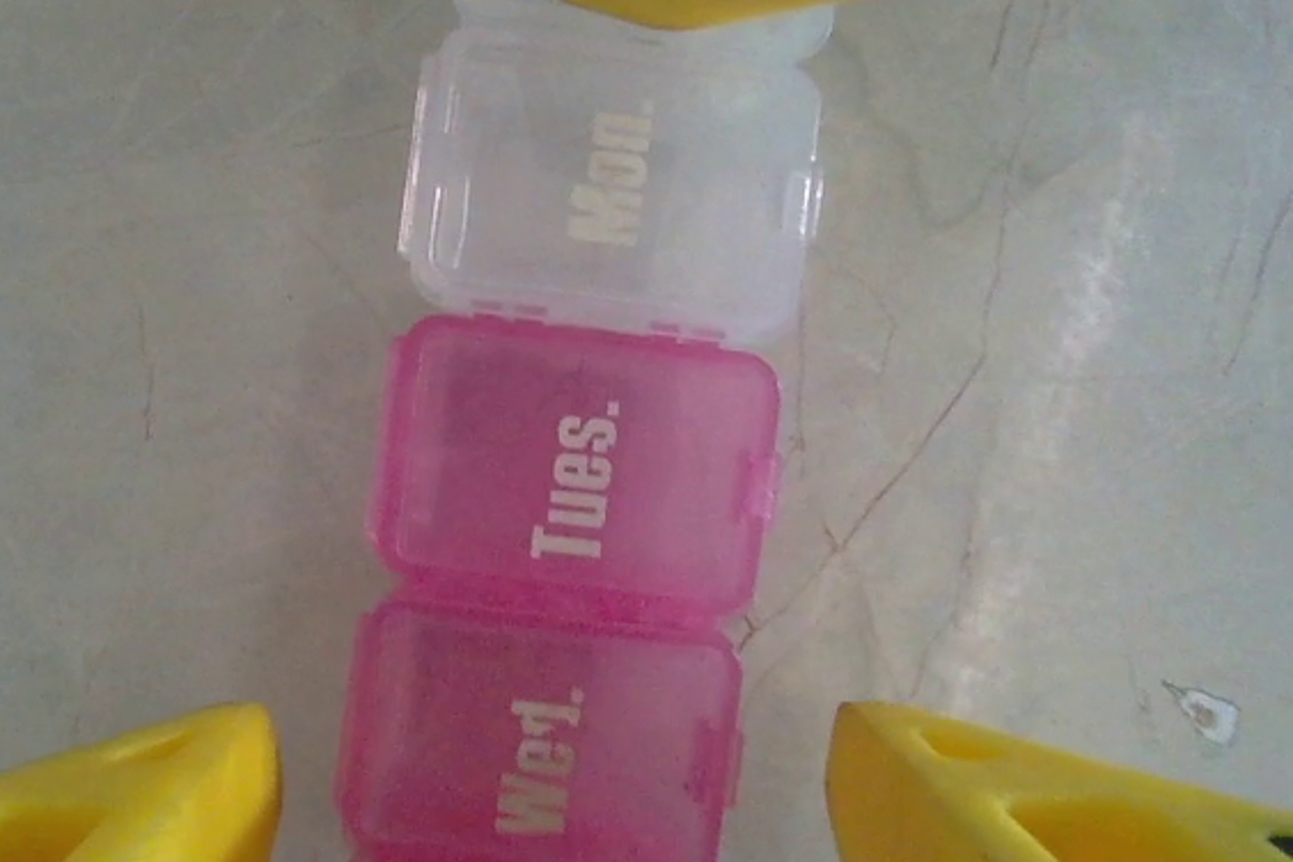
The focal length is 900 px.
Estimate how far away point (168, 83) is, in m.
0.110
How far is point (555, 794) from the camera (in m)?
0.093
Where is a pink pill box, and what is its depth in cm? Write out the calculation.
Location: (521, 750)
Endpoints: (347, 727), (734, 772)
Span in the image = sqrt((734 - 347)^2 + (772 - 727)^2) = 390 px
Physical span: about 4.1 cm
Distance = focal length * physical span / span in the image = 900 * 4.1 / 390 = 9.5 cm
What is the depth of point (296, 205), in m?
0.111
